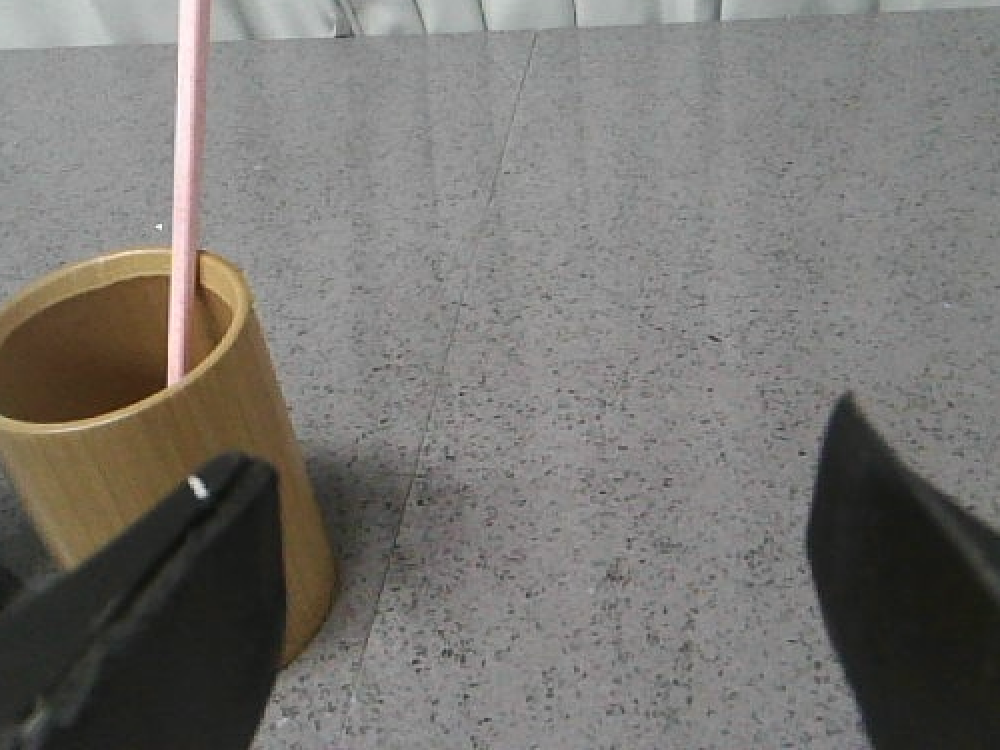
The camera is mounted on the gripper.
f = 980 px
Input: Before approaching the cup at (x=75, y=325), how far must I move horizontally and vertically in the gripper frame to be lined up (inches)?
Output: 5.8 inches to the left; 2.5 inches down
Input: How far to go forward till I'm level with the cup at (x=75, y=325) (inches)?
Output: about 7.5 inches
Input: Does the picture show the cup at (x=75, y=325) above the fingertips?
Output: yes
